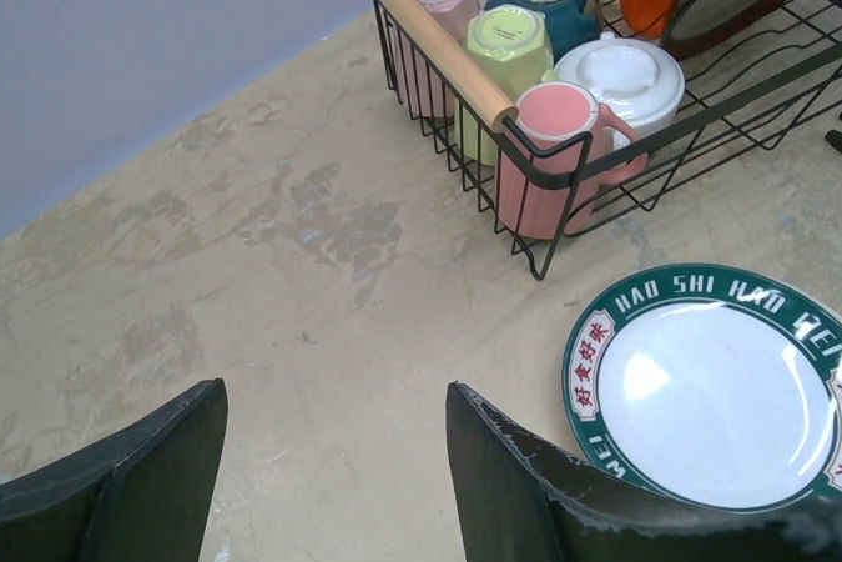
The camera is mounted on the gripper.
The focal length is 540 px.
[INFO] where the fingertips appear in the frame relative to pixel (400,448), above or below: above
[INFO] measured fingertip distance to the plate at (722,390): 35.8cm
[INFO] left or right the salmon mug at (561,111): right
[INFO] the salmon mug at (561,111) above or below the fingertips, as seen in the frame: above
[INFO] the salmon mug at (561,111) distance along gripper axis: 26.8cm
